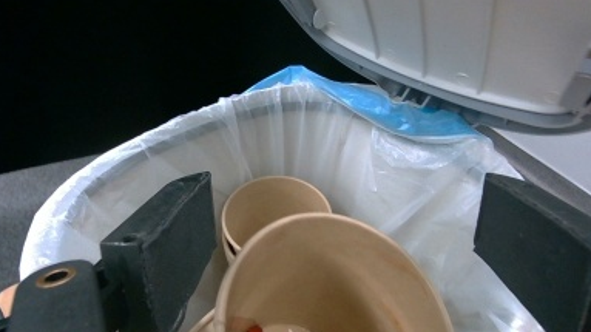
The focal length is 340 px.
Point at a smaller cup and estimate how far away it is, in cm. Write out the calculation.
Location: (273, 196)
Opposite edges: (223, 231), (312, 185)
Apparent size = sqrt((312 - 223)**2 + (231 - 185)**2) = 100 px
Real size ~ 7.3 cm
Distance from the camera = focal length * real size / apparent size = 340 * 7.3 / 100 = 24.8 cm
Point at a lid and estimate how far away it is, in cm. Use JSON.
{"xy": [517, 56], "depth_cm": 14.1}
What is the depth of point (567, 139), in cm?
130.5
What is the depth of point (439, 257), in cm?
20.4
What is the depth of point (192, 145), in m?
0.204
